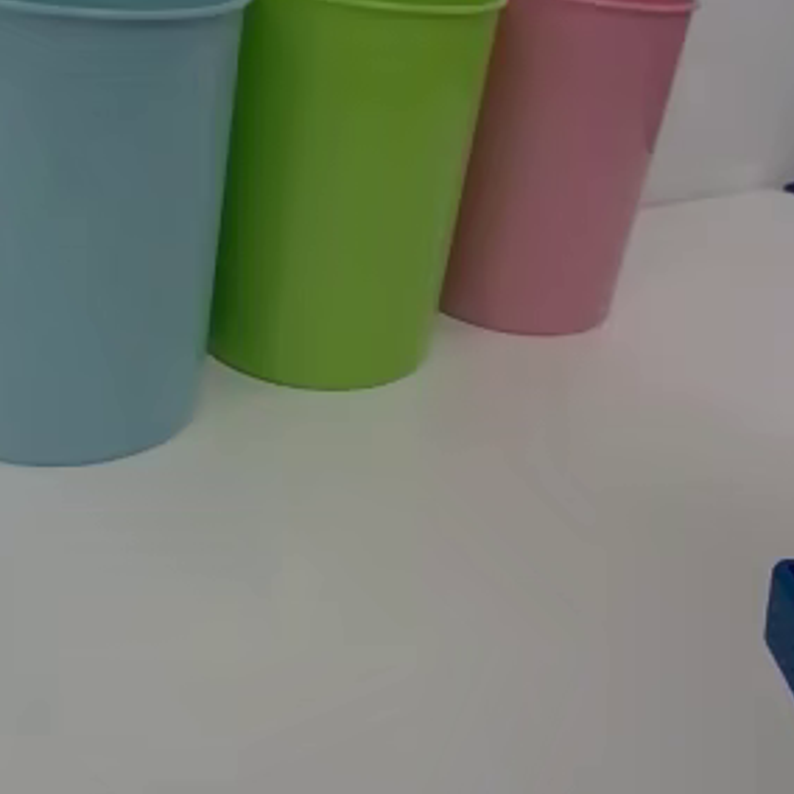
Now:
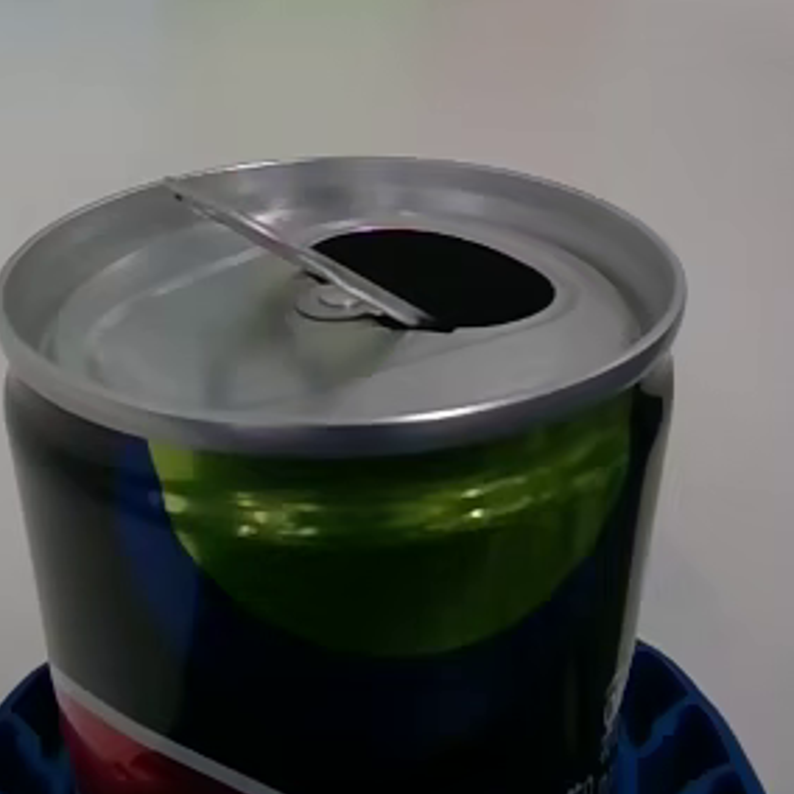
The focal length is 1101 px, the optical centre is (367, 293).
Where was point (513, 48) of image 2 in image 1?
[500, 538]
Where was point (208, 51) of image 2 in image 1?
[239, 548]
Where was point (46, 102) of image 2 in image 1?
[102, 619]
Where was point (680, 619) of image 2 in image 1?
out of view
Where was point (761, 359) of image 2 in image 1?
out of view
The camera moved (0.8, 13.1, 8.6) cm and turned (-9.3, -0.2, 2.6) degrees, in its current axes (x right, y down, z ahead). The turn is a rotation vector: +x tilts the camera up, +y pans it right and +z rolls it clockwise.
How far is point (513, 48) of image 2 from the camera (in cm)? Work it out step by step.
In image 1: (500, 538)
Lens distortion: small
Without the rotation = (500, 538) rotated by (9.3, 0.2, -2.6) degrees = (508, 349)
Parallax in y = 349 − 48 = 301 px
Pixels from centre = 349 − 293 = 56 px
Depth = (focal length × move down − pixels from centre × move ahead) ÷ parallax = (1101 × 13.1 − 56 × 8.6) ÷ 301 = (14423.1 − 481.6) ÷ 301 = 13941.5 ÷ 301 = 46.3 cm
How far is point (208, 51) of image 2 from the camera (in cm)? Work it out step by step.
In image 1: (239, 548)
Lens distortion: small
Without the rotation = (239, 548) rotated by (9.3, 0.2, -2.6) degrees = (253, 370)
Parallax in y = 370 − 51 = 319 px
Pixels from centre = 370 − 293 = 77 px
Depth = (focal length × move down − pixels from centre × move ahead) ÷ parallax = (1101 × 13.1 − 77 × 8.6) ÷ 319 = (14423.1 − 662.2) ÷ 319 = 13760.9 ÷ 319 = 43.1 cm
